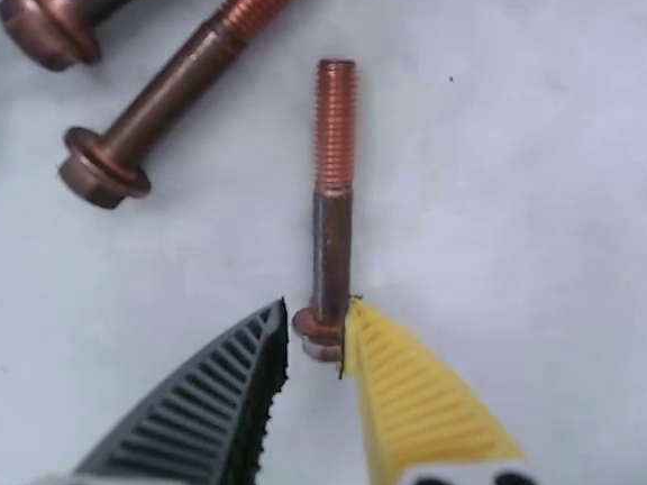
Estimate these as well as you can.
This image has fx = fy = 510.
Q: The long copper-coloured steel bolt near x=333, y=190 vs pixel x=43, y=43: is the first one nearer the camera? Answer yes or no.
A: No
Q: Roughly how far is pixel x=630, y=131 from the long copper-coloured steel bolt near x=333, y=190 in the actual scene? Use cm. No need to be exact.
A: 8
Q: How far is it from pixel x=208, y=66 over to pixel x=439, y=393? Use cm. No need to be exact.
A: 8
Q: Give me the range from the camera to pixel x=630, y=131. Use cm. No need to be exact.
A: 13
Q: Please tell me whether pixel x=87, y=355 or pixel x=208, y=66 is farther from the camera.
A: pixel x=87, y=355
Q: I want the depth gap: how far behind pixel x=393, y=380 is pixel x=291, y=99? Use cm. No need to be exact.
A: 2
